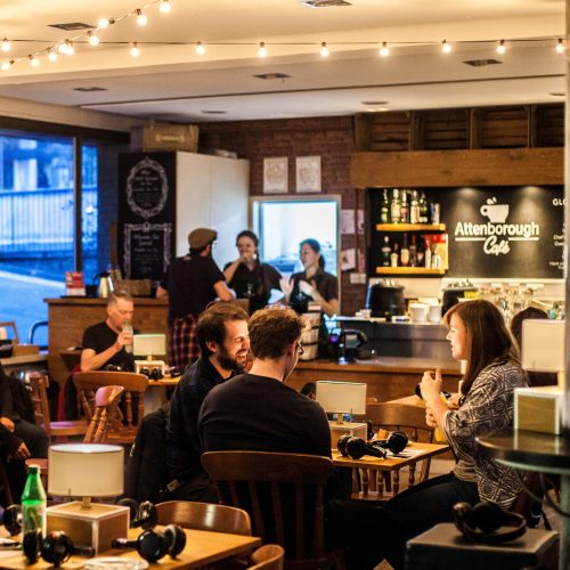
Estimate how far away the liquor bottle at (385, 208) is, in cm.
1230.5
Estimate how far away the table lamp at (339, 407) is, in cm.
566.8
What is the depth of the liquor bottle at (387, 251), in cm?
1235.2
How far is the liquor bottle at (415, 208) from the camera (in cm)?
1220.3
